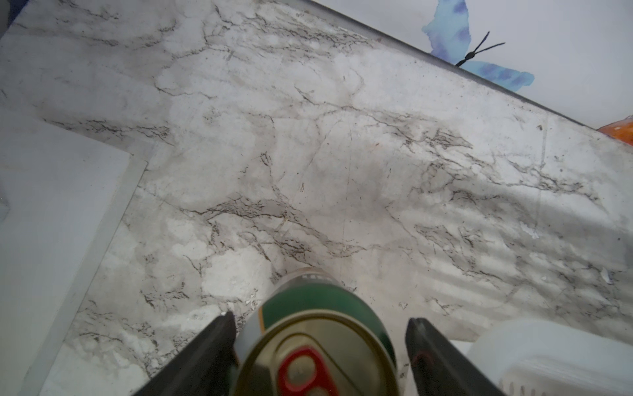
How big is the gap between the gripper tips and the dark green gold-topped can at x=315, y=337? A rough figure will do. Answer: Around 1 inch to the dark green gold-topped can at x=315, y=337.
